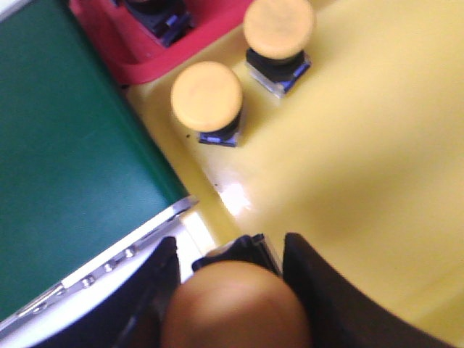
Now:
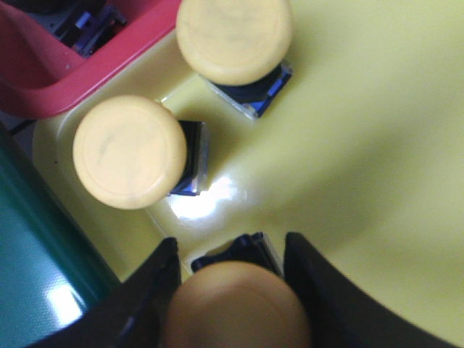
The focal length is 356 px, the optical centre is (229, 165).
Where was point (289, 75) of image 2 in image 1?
[309, 65]
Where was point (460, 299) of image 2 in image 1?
[427, 238]
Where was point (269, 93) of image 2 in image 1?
[294, 74]
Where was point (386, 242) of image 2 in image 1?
[372, 193]
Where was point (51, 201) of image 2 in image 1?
[148, 130]
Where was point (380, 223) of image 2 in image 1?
[369, 179]
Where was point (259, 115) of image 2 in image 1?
[285, 92]
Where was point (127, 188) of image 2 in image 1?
[205, 117]
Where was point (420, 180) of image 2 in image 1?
[399, 149]
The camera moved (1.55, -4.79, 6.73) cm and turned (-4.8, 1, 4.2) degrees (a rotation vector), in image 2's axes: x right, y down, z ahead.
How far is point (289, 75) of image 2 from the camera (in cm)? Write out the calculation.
Match in image 1: (309, 65)
Lens distortion: small
Corrected for the turn = (309, 65) rotated by (4.8, -1, -4.2) degrees = (296, 27)
Parallax in y = 27 - 75 = -48 px
Pixels from centre = 27 - 165 = -138 px
Depth = (focal length · move down - pixels from centre · move ahead) / parallax = (356 · (-4.79) - (-138) · 6.73) / (-48) = (-1705.24 - (-928.74)) / (-48) = -776.5 / (-48) = 16.2 cm
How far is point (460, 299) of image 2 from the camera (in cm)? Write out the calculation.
Match in image 1: (427, 238)
Lens distortion: small
Corrected for the turn = (427, 238) rotated by (4.8, -1, -4.2) degrees = (420, 193)
Parallax in y = 193 - 299 = -106 px
Pixels from centre = 193 - 165 = 28 px
Depth = (focal length · move down - pixels from centre · move ahead) / parallax = (356 · (-4.79) - 28 · 6.73) / (-106) = (-1705.24 - 188.44) / (-106) = -1893.68 / (-106) = 17.9 cm
